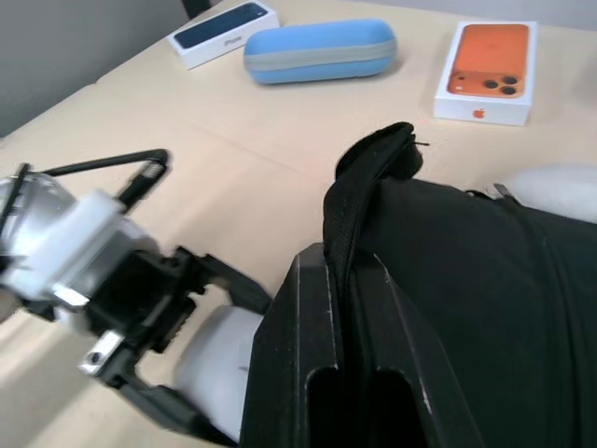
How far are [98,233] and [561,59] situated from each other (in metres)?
0.488

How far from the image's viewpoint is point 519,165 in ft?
1.037

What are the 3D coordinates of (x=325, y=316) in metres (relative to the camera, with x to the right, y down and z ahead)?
(0.005, 0.016, 0.064)

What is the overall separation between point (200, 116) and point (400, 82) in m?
0.252

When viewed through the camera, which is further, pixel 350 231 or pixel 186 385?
pixel 186 385

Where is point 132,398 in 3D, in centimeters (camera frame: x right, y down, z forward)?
(-8.0, 8.5, 17.6)

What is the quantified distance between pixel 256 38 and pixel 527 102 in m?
0.316

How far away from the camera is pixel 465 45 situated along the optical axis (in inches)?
16.69

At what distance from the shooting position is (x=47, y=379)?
27.8cm

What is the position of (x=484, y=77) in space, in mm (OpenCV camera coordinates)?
(195, -151, 378)

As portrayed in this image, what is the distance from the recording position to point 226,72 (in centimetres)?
53.3

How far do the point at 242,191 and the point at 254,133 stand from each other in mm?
91

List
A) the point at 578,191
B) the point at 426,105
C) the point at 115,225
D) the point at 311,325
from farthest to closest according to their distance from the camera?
the point at 426,105 > the point at 578,191 > the point at 115,225 > the point at 311,325

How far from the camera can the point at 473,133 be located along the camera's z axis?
0.354 m

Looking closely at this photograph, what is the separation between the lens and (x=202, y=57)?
22.16 inches

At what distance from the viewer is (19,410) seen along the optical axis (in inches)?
10.48

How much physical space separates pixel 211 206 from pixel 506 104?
302 millimetres

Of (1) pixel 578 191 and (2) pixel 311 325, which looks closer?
(2) pixel 311 325

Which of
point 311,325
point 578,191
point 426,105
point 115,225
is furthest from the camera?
point 426,105

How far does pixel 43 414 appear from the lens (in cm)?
26.0

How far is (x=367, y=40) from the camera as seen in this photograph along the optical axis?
422 mm

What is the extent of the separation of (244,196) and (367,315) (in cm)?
31.0

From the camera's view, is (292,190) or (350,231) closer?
(350,231)
